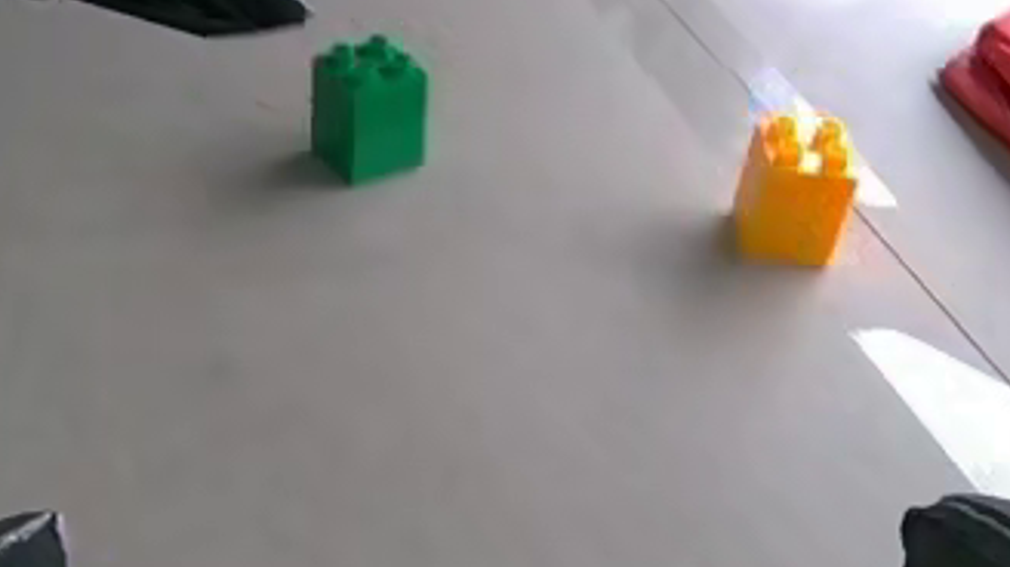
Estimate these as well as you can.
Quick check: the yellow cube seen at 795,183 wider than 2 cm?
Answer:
Yes
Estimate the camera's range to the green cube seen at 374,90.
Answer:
~41.7 cm
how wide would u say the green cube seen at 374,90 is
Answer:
~4.1 cm
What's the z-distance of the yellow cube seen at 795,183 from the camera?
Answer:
~39.1 cm
